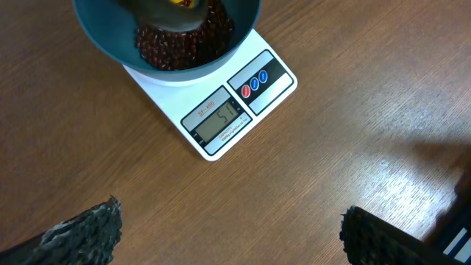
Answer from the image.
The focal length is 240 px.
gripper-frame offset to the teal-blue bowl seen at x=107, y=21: 13.1 cm to the left, then 6.8 cm up, then 19.6 cm forward
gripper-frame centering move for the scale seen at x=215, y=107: 2.4 cm to the left, then 2.6 cm down
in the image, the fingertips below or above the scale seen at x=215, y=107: below
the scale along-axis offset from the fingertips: 19.9 cm
